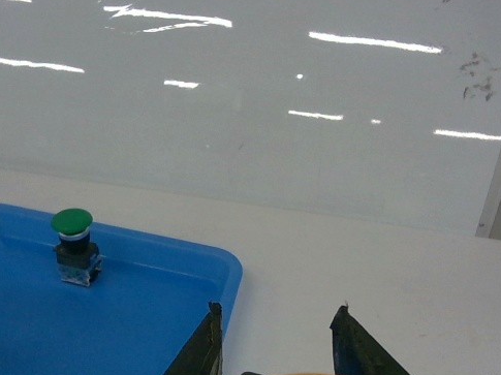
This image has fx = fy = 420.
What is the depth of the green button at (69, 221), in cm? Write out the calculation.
Physical size: about 3.6 cm
Edges: (52, 225), (91, 217)
Size in pixels = sqrt((91 - 52)^2 + (225 - 217)^2) = 40 px
Depth = focal length * physical size / size in pixels = 420 * 3.6 / 40 = 37.8 cm
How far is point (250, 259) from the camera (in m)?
0.491
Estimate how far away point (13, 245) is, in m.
0.469
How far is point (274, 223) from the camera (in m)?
0.563
